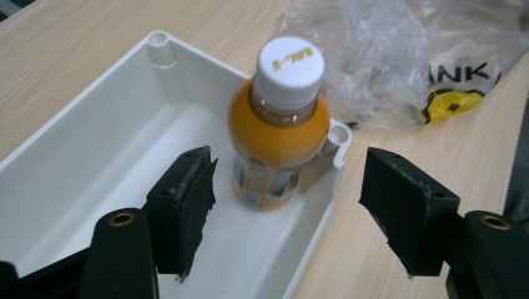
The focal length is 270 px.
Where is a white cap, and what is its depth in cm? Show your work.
Location: (291, 64)
Edge pixels: (280, 109), (297, 37)
Apparent size = √((297 - 280)² + (109 - 37)²) = 74 px
True size ≈ 3.3 cm
Depth = focal length · true size / apparent size = 270 · 3.3 / 74 = 12.0 cm
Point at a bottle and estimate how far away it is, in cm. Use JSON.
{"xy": [278, 113], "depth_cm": 12.8}
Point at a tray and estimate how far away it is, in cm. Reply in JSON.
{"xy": [82, 171], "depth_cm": 23.6}
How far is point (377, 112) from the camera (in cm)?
27.8
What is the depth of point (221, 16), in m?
0.36
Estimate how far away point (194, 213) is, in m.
0.08
